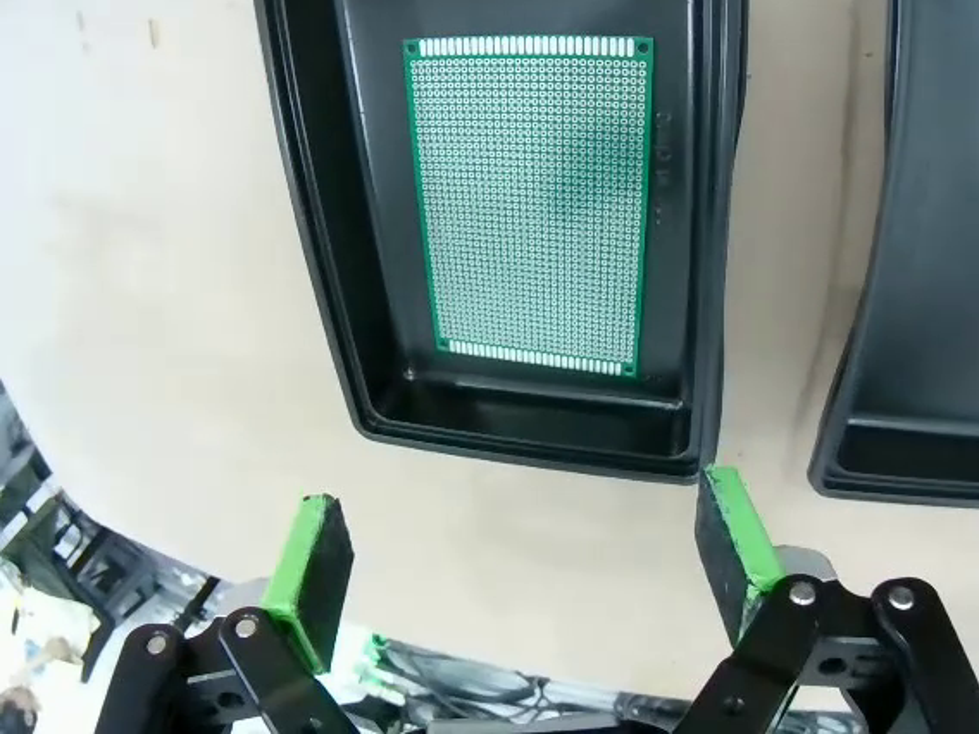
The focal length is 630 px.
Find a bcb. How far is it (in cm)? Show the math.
Location: (536, 209)
Endpoints: (419, 202), (647, 207)
Apparent size = √((647 − 419)² + (207 − 202)²) = 228 px
Physical size ≈ 7.8 cm
Distance = focal length × physical size ÷ apparent size = 630 × 7.8 ÷ 228 = 21.6 cm
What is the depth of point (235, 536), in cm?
39.3
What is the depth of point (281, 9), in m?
0.156
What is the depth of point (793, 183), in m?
0.177
